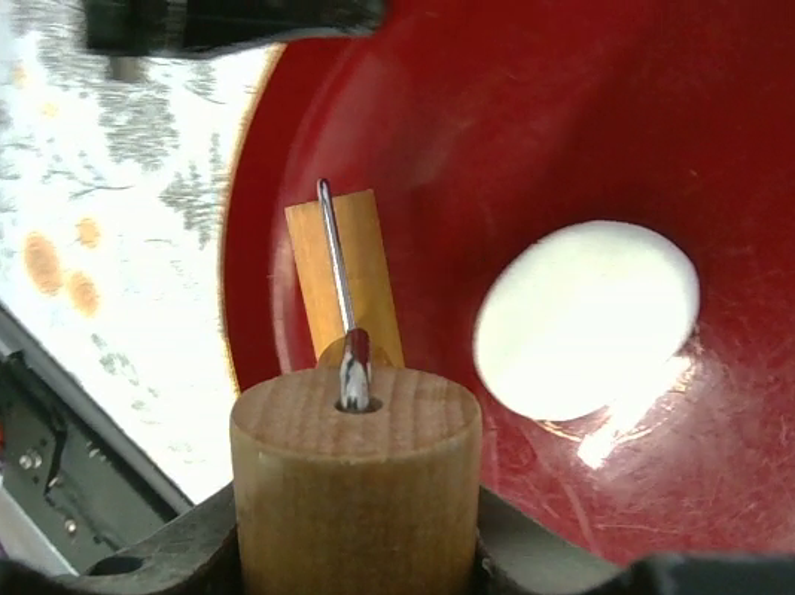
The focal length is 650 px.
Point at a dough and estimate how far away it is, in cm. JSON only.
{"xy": [593, 301], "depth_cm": 20.4}
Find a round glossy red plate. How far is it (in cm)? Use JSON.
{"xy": [760, 127], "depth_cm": 18.0}
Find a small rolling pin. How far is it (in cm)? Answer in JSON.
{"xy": [356, 449], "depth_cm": 7.4}
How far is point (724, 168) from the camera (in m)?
0.188
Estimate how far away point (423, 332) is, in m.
0.259
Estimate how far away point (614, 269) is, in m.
0.197
